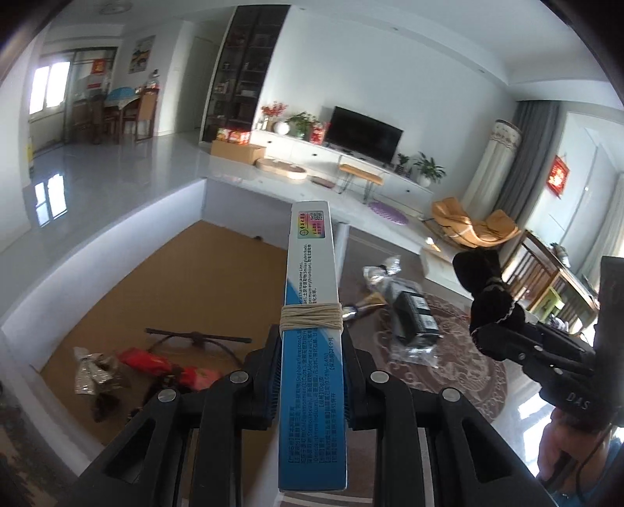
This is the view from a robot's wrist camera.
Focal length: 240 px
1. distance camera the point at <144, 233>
~0.33 m
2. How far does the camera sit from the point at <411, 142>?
~2.48 m
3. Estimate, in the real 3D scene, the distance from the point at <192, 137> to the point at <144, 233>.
~4.15 m
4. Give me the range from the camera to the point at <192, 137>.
~3.37 m
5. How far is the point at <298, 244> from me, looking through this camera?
~0.13 m
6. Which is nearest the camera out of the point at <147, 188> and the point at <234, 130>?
the point at <147, 188>
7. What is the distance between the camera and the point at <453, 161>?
~2.41 m
